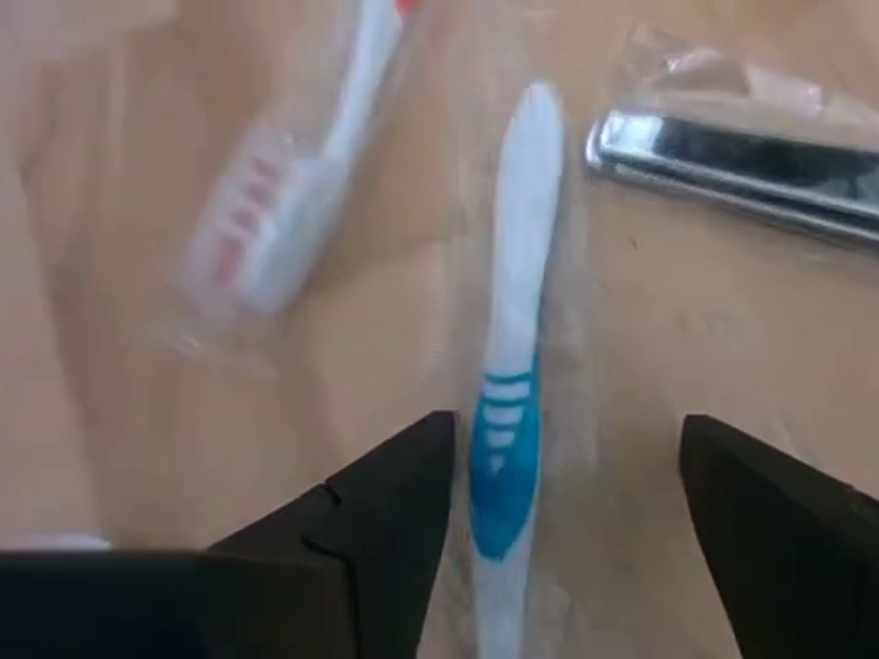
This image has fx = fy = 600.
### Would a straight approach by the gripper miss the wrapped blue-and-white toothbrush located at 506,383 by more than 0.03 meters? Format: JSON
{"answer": false}

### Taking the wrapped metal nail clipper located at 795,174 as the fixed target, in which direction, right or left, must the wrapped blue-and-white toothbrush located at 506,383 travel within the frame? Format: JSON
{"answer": "right"}

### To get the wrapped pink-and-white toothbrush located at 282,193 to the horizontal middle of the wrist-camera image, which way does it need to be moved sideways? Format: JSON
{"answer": "right"}

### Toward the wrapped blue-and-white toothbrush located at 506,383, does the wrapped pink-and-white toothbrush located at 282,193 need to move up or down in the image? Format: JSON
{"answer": "down"}

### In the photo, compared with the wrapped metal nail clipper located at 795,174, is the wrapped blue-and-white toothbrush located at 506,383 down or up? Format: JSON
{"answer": "down"}

